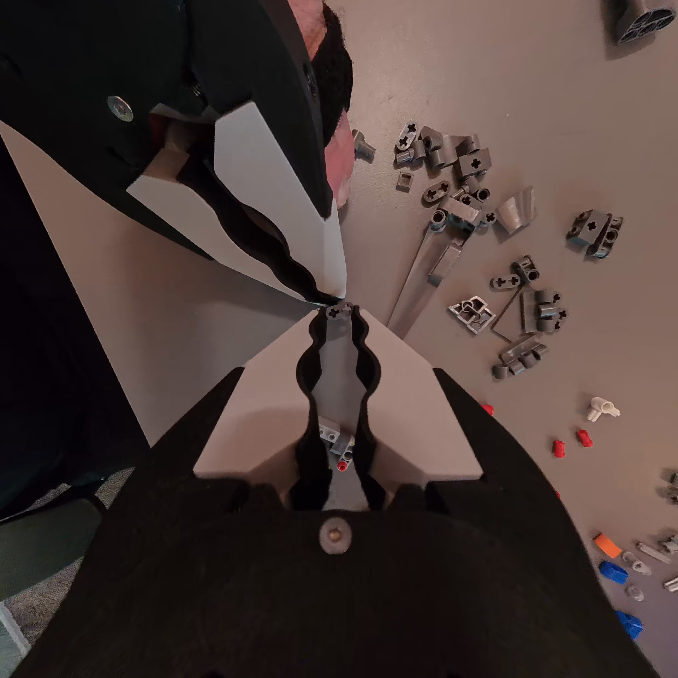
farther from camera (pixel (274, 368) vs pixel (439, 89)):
pixel (439, 89)
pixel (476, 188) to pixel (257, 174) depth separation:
2.5 in
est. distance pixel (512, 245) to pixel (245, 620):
7.6 in
